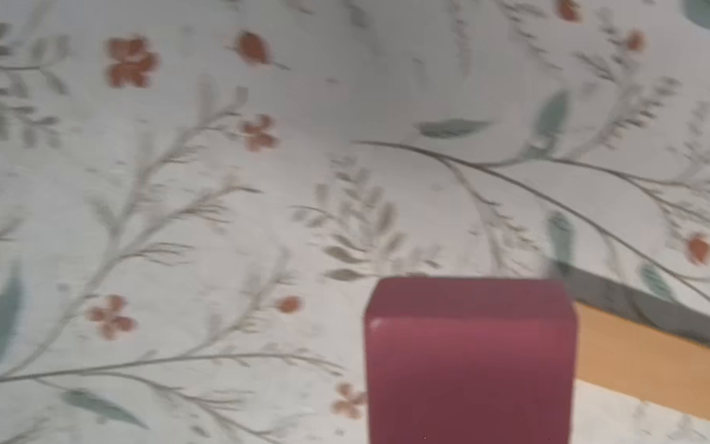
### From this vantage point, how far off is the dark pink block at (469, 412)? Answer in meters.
The z-distance from the camera to the dark pink block at (469, 412) is 0.070 m.

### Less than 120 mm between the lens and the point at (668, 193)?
no

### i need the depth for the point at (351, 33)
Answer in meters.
Relative to the camera, the point at (351, 33) sits at a depth of 0.189 m.

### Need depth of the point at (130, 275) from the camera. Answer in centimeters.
Relative to the camera, the point at (130, 275) sits at a depth of 19.6 cm.

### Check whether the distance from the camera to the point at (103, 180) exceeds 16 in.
no

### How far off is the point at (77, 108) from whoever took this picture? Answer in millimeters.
The camera is separated from the point at (77, 108) by 196 mm.

